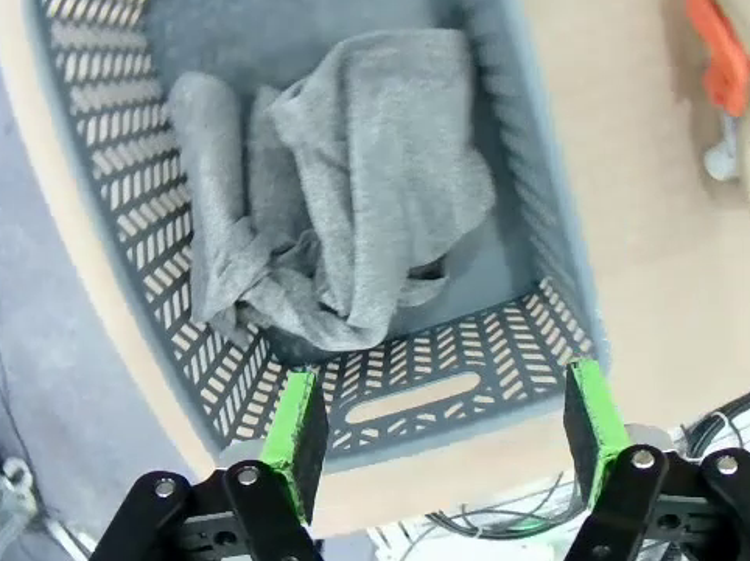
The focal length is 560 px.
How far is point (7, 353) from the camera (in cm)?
140.0
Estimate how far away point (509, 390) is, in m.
0.296
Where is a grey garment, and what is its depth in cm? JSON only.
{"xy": [367, 177], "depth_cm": 27.2}
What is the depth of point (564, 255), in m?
0.274
